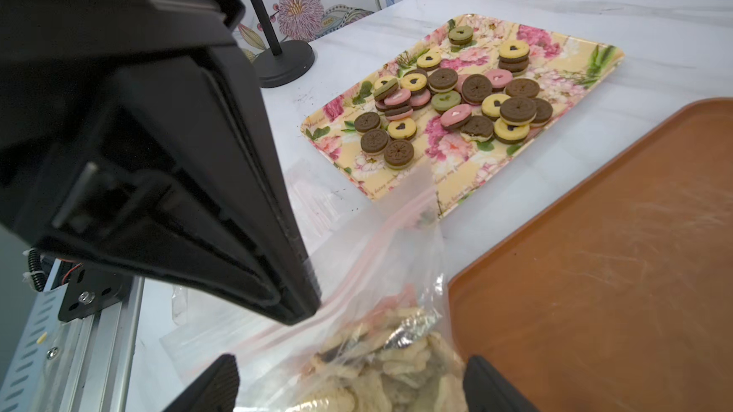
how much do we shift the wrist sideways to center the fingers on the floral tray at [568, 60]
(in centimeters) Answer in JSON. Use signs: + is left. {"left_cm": -24}
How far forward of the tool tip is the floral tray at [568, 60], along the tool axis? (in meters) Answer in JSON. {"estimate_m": 0.29}
